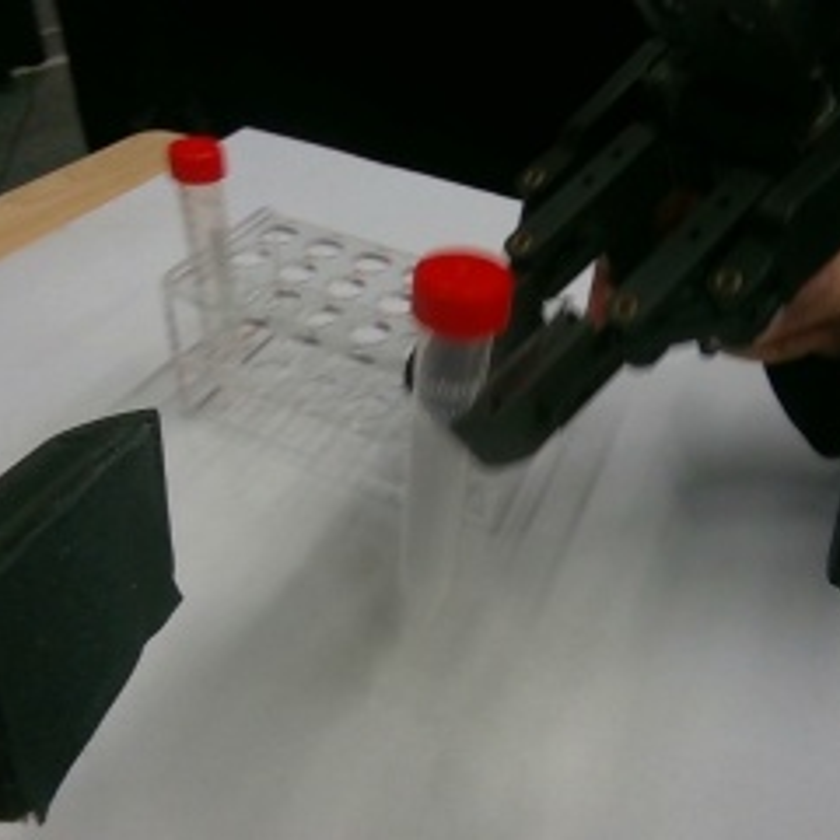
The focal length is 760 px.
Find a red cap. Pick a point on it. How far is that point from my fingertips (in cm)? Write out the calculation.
Where the fingertips would meet: at (495, 471), depth ≈ 11.4 cm
Red cap: at (463, 278), depth ≈ 15.6 cm
Ahead = object depth - fingertip depth = 15.6 - 11.4 = 4.2 cm
Right of the fingertips ≈ -0.3 cm
Down from the fingertips ≈ -3.7 cm
Straight-line distance = √(ahead² + right² + down²) = √(4.2² + (-0.3)² + (-3.7)²) = 5.6 cm
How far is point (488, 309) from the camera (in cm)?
15.6
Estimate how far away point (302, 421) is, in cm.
35.0
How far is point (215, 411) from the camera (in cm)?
35.4
